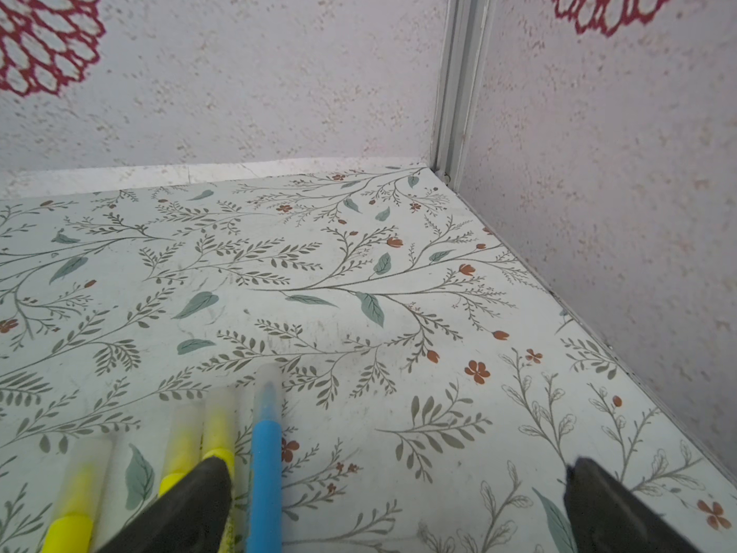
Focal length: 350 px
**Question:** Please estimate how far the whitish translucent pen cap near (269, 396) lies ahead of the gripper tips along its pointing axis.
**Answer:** About 8.8 cm along the axis.

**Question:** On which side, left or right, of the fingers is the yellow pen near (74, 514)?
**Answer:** Hmm, left.

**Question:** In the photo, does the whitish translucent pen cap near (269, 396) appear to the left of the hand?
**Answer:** Yes

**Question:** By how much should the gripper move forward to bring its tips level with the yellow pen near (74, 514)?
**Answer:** Roughly 3.1 cm ahead of the tips.

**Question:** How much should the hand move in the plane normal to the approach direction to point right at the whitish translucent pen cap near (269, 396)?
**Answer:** It's 7.6 cm to the left and 5.7 cm down in the gripper's frame.

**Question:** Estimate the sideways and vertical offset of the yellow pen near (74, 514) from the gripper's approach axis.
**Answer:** The alignment correction needed for the yellow pen near (74, 514) in gripper coordinates is 14.3 cm to the left and 6.6 cm down.

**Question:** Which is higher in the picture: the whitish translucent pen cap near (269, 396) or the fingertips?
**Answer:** The whitish translucent pen cap near (269, 396) is higher in the picture.

